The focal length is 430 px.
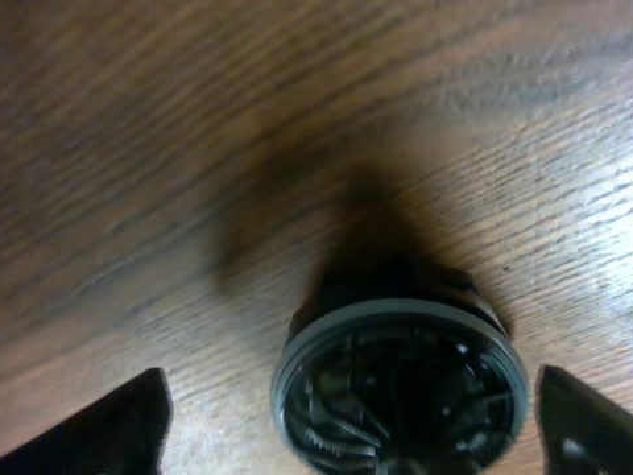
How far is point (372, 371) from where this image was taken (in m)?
0.080

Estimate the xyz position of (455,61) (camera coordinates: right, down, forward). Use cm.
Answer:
(2.6, -3.2, 7.7)

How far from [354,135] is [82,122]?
0.186 feet

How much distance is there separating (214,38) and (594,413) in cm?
9.5

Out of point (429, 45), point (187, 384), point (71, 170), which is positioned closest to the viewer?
point (429, 45)

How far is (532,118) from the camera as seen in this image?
79mm

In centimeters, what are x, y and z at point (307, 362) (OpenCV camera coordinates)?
(-0.1, 2.4, 8.2)

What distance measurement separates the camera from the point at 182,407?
12.5 cm

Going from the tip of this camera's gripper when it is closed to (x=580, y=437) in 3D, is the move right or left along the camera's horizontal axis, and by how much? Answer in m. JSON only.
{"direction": "right", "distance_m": 0.043}

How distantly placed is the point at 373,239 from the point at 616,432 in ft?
0.181

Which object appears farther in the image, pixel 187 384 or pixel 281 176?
pixel 187 384

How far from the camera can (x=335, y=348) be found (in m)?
0.080

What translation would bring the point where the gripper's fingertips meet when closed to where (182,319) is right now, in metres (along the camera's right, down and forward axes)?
(-0.039, -0.014, 0.016)

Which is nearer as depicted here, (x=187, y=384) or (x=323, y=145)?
(x=323, y=145)

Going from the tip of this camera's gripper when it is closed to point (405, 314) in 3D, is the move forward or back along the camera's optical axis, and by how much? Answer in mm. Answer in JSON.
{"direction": "back", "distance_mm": 18}

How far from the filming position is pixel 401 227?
9.2 cm

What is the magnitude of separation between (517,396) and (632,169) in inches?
1.98

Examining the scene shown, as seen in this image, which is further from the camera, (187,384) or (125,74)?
(187,384)

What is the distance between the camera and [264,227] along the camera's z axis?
9.7cm

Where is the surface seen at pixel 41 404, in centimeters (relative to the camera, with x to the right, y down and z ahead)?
(-8.2, 5.0, 13.2)

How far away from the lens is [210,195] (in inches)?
3.74

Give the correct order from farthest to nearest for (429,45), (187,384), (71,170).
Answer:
(187,384)
(71,170)
(429,45)

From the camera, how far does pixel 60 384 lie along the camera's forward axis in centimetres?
12.7

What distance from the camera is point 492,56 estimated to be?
0.248ft

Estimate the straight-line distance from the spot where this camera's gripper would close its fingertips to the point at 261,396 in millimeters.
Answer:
34

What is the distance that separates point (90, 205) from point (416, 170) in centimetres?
7.3
